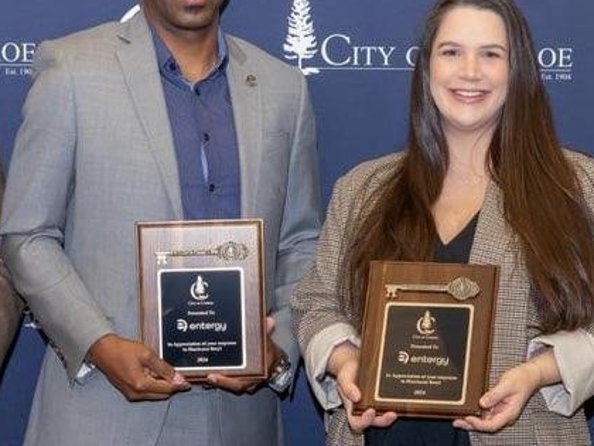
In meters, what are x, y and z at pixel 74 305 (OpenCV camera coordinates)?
(-0.51, 0.19, 3.04)

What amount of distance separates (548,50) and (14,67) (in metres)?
1.55

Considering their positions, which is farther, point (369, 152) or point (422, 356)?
point (369, 152)

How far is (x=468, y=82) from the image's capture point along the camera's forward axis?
9.58 ft

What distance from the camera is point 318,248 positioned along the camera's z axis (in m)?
3.08

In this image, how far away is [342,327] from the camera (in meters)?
2.91

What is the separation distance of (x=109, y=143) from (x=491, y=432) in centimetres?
111

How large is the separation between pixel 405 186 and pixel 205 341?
571 mm

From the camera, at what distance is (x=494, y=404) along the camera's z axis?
272cm

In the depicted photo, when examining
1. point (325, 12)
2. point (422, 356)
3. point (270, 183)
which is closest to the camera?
point (422, 356)

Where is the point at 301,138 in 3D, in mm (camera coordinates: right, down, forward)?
(13, -215, 3347)

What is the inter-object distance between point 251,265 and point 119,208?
36 centimetres

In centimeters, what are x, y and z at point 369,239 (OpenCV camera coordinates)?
(16, 4, 293)

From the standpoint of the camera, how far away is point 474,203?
296cm

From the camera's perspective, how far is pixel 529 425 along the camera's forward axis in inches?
110

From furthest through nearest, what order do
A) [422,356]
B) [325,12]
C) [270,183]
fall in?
[325,12] > [270,183] > [422,356]

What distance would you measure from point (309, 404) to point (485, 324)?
1326 millimetres

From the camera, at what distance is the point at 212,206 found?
3171 mm

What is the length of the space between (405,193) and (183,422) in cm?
76

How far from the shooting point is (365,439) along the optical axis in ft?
9.38

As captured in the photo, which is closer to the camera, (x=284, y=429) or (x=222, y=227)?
(x=222, y=227)

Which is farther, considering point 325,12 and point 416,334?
point 325,12

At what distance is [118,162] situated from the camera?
10.2 ft
